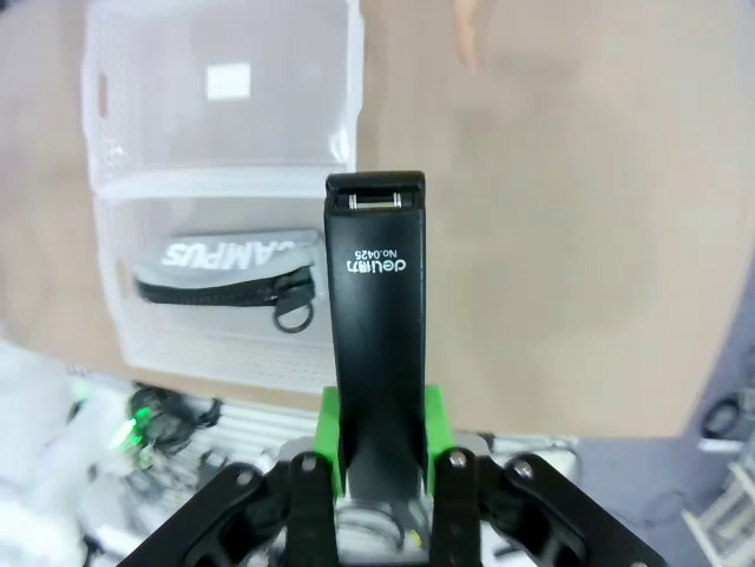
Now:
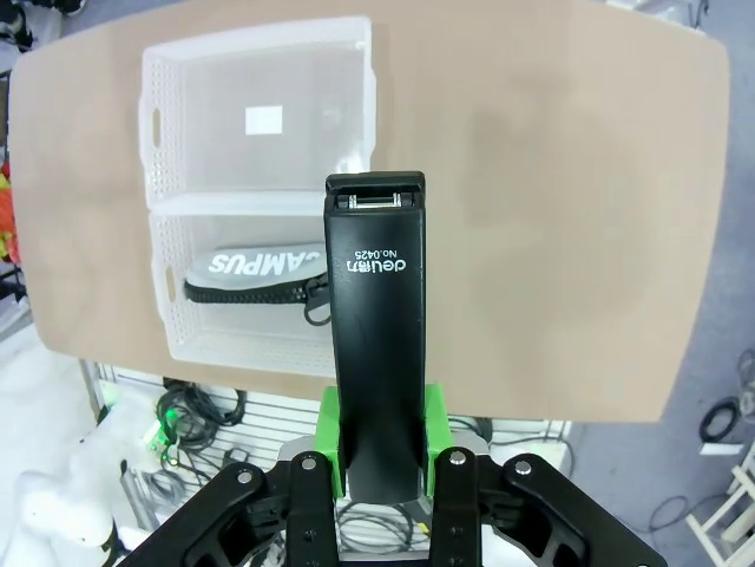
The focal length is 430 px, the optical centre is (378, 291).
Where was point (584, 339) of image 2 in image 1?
[606, 348]
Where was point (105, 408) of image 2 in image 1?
[75, 406]
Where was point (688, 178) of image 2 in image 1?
[731, 166]
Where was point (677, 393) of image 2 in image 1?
hidden
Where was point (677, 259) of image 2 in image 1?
[714, 258]
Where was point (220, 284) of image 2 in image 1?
[174, 281]
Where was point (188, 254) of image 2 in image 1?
[140, 243]
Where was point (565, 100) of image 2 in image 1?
[597, 64]
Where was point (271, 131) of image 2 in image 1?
[237, 95]
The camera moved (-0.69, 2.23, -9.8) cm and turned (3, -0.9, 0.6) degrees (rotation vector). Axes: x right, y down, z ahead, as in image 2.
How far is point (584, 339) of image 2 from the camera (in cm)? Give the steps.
Same point in image 1: (606, 348)
Lens distortion: too large to triangulate
Depth by eye: about 55.4 cm
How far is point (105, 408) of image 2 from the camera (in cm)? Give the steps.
Same point in image 1: (75, 406)
Lens distortion: too large to triangulate
Depth by eye: about 89.9 cm
